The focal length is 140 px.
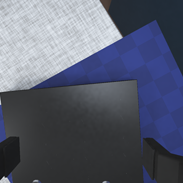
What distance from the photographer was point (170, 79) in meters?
0.25

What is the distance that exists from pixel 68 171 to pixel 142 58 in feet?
0.78

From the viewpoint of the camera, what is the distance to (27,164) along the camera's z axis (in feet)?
0.77

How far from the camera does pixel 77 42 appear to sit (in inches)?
9.57

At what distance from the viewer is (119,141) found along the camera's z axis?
0.24m

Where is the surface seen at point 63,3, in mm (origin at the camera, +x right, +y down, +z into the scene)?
(-49, -151, 237)

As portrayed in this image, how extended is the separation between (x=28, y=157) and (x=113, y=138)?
0.15 metres

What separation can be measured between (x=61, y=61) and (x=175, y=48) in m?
0.63

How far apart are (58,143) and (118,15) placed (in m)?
0.98

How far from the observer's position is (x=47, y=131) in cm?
23.0

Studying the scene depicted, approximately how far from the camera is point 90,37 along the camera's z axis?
24.3cm

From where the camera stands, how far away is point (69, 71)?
246 millimetres

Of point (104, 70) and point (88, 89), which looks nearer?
point (88, 89)

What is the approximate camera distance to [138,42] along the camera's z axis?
0.810ft

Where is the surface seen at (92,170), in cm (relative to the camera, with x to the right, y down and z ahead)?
(0.2, 13.6, 23.9)
